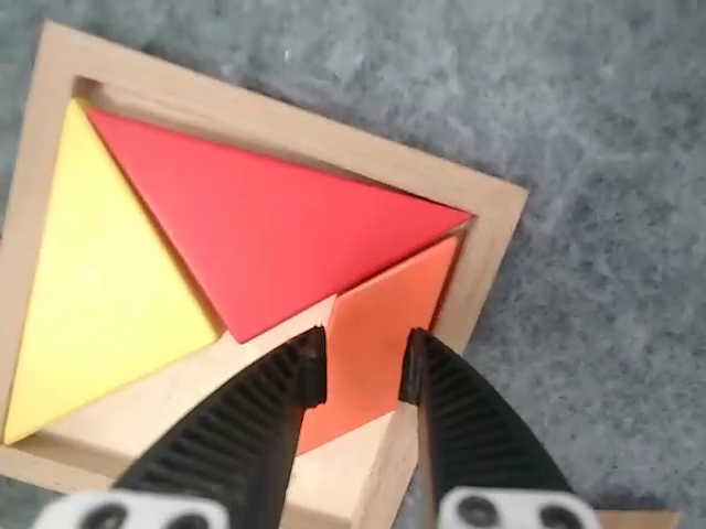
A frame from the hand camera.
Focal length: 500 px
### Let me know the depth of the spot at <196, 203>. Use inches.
4.9

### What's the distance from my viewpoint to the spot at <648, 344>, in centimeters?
14.3

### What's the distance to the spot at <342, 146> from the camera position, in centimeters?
12.4

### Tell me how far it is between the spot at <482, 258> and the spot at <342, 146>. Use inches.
1.8

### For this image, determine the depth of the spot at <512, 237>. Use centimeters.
13.7

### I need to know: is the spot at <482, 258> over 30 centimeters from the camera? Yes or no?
No.

